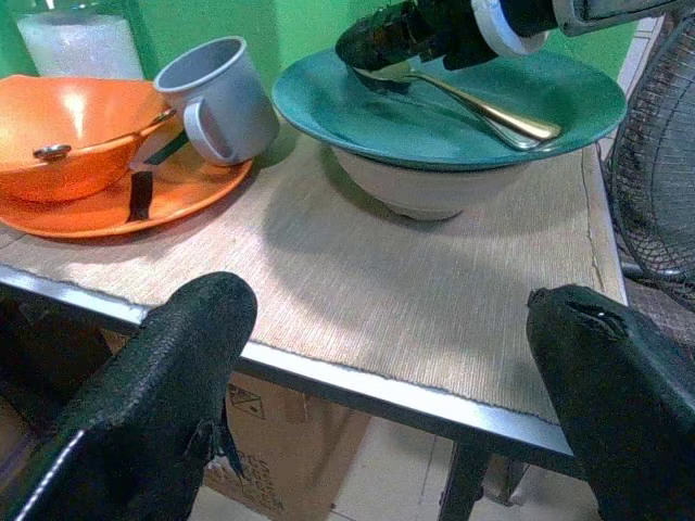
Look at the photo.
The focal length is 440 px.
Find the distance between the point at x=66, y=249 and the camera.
About 28.7cm

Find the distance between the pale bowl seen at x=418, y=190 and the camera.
About 24.7cm

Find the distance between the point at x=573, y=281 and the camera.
About 25.9cm

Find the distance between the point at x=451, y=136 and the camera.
About 28.9cm

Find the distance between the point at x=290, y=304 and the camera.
About 24.6cm

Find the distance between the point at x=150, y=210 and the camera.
About 31.4cm

